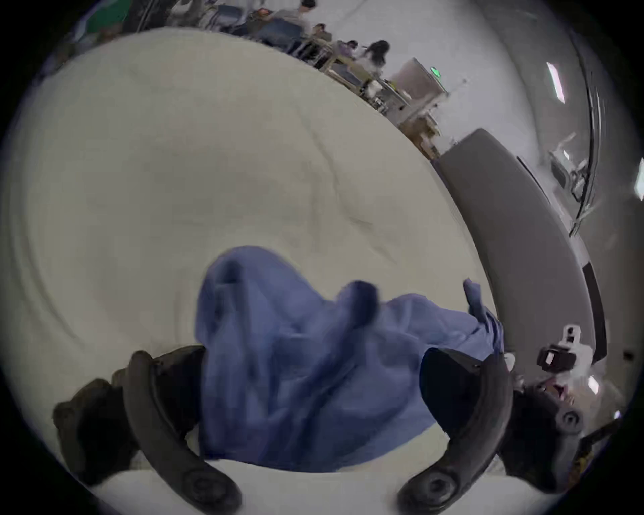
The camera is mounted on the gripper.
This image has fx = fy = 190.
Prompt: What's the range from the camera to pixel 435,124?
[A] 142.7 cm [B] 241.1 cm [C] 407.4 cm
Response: C

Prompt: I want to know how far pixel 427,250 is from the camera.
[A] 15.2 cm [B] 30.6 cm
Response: B

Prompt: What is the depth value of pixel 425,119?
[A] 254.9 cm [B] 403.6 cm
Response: B

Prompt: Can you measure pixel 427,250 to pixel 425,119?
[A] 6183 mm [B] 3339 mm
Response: A

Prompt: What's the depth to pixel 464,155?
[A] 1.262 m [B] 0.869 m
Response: B

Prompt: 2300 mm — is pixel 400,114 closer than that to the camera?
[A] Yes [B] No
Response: B

